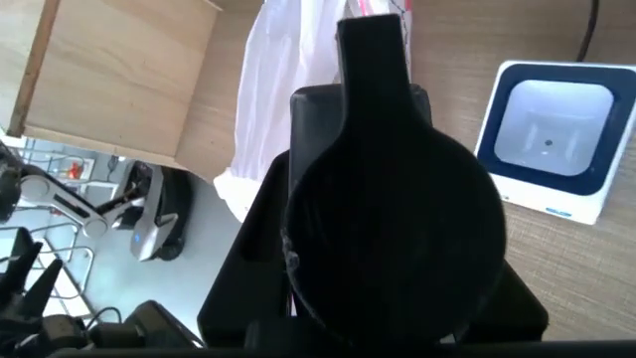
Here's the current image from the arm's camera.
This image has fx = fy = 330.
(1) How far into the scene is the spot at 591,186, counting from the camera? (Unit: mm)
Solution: That's 229 mm.
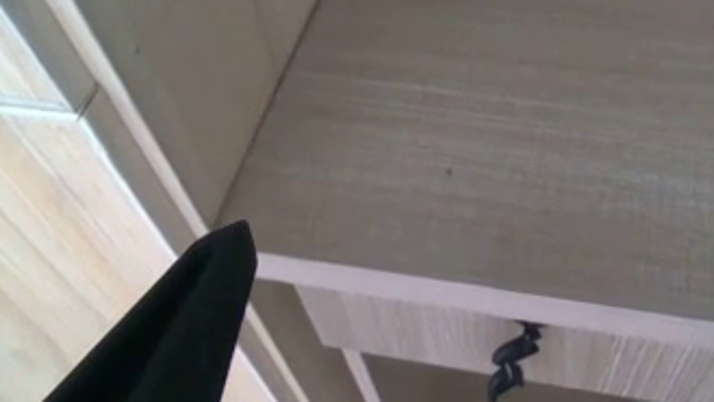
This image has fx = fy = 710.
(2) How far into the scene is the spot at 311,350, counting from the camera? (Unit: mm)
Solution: That's 466 mm.
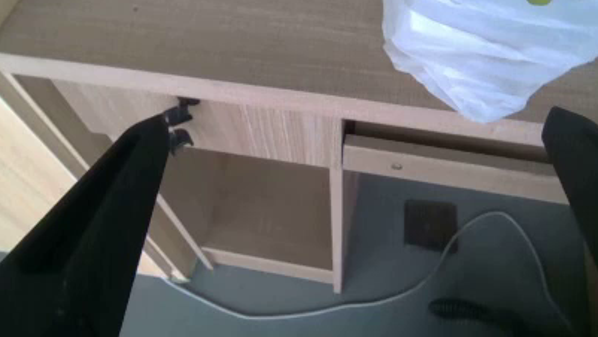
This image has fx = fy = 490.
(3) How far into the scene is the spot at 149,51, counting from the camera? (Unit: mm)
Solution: That's 354 mm.
